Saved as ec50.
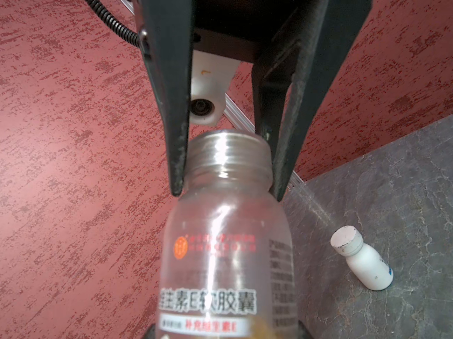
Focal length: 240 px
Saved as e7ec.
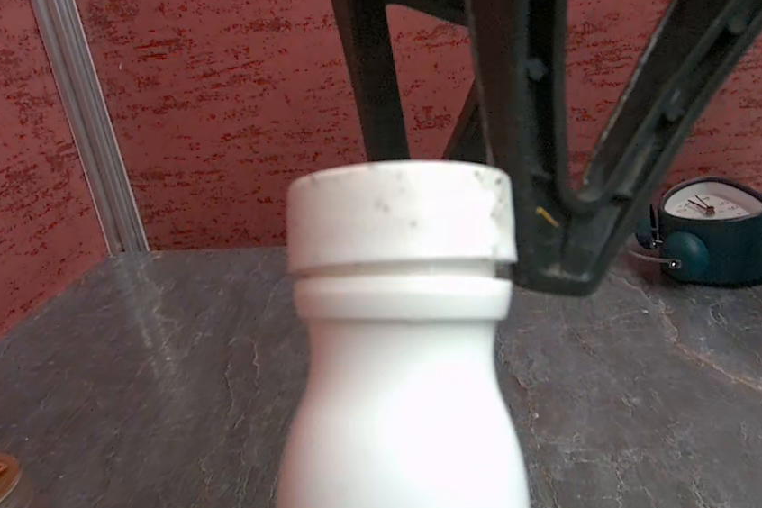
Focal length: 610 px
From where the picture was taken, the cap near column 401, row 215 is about 0.07 m away.
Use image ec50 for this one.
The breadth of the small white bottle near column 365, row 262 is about 0.03 m.
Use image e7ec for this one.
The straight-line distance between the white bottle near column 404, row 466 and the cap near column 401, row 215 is 0.03 m.
